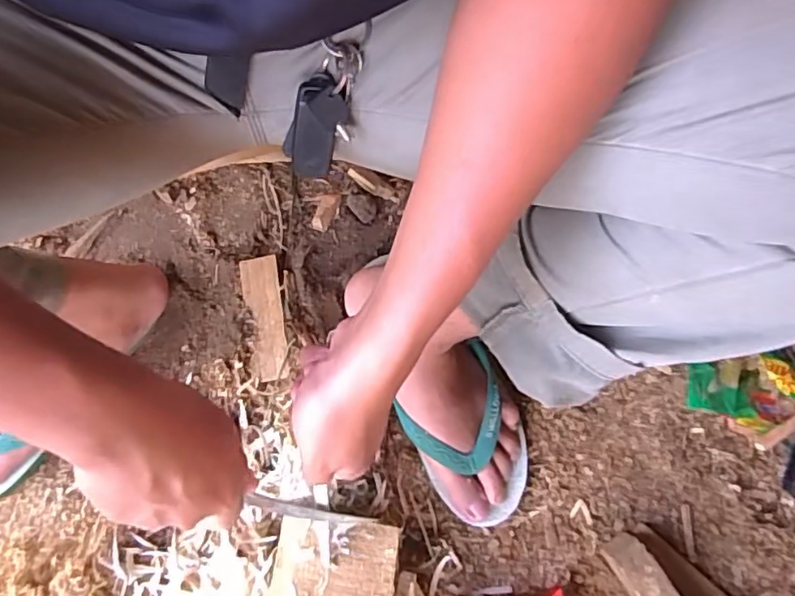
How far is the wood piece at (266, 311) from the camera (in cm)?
60.0
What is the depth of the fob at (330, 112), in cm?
39.2
